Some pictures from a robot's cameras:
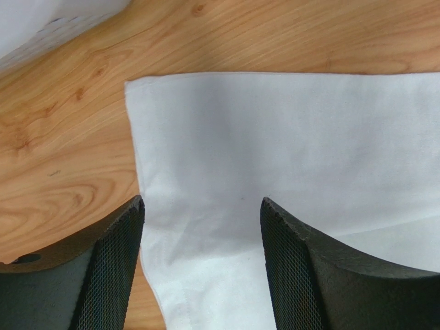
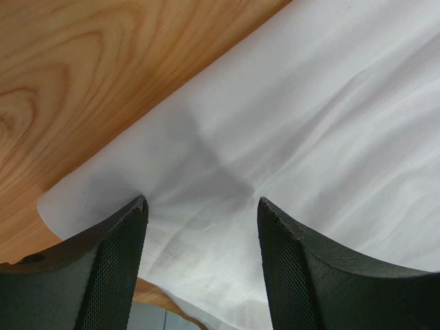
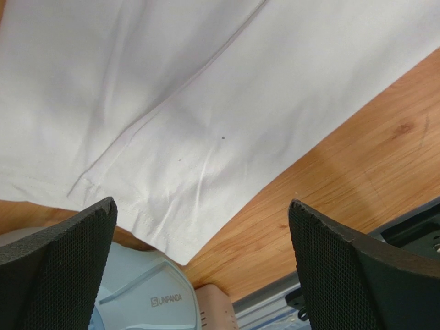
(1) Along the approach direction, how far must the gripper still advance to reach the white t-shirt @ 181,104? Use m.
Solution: 0.071
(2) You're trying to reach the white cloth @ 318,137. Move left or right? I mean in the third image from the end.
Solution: right
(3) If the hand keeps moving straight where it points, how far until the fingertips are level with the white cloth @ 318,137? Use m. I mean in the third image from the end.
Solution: 0.038
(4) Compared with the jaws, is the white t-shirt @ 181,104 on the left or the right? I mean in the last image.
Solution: left
